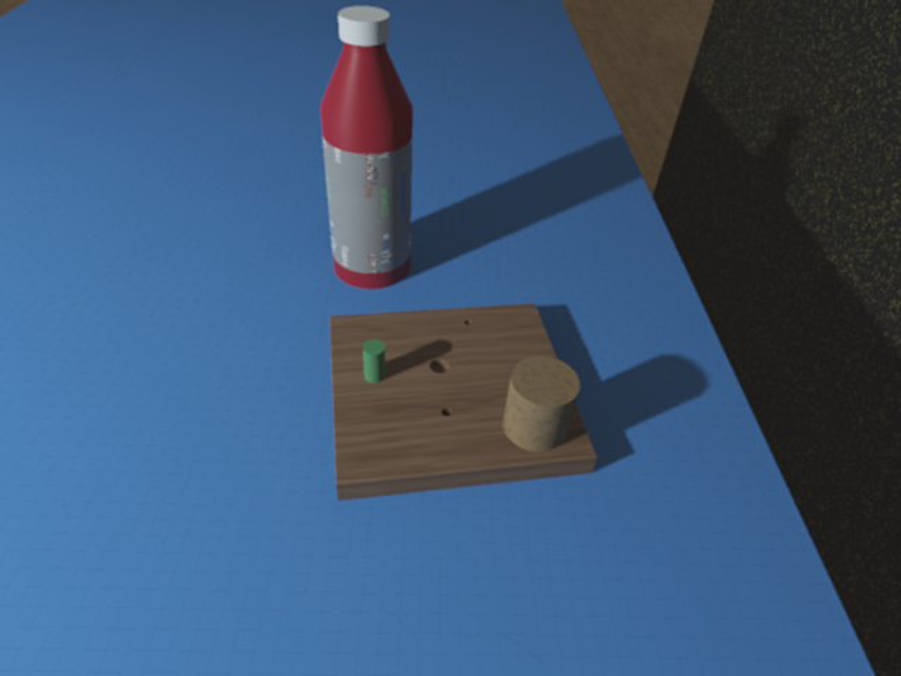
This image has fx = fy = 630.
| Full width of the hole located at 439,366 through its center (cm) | 1.3 |
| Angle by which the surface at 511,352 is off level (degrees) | 0 |
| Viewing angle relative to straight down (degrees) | 47 |
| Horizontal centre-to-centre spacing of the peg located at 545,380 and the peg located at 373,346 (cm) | 10.3 |
